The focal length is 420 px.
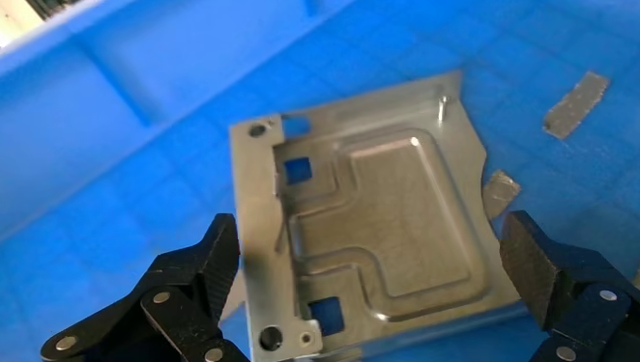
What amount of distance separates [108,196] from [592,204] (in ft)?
0.839

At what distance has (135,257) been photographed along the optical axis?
0.223m

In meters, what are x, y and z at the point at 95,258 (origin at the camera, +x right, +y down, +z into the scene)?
(-0.120, 0.042, 0.229)

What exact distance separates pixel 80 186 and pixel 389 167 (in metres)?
0.185

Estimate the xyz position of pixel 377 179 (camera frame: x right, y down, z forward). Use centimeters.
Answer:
(2.9, -0.1, 20.6)

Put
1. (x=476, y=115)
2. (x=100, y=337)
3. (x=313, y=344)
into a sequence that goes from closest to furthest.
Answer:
(x=100, y=337) → (x=313, y=344) → (x=476, y=115)

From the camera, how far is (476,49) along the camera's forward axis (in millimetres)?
251

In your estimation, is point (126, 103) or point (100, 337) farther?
point (126, 103)

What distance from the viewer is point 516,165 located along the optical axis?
204mm

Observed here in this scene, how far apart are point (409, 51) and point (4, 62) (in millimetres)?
212

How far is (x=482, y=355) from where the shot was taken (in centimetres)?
16.5

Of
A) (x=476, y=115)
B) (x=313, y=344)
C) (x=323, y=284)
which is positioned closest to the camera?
(x=313, y=344)

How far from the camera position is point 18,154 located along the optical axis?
23.0 cm

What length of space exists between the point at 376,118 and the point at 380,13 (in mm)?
102

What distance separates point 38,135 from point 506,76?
10.13 inches

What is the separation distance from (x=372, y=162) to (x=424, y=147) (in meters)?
0.027

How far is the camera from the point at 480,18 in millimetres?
263

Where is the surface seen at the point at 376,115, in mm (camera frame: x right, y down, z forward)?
(30, -34, 221)

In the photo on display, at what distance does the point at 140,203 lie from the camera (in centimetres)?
24.2

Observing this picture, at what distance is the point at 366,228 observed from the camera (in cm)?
19.3

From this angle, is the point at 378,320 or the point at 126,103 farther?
the point at 126,103

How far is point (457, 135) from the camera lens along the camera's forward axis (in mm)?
210

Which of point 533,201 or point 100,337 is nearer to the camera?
point 100,337
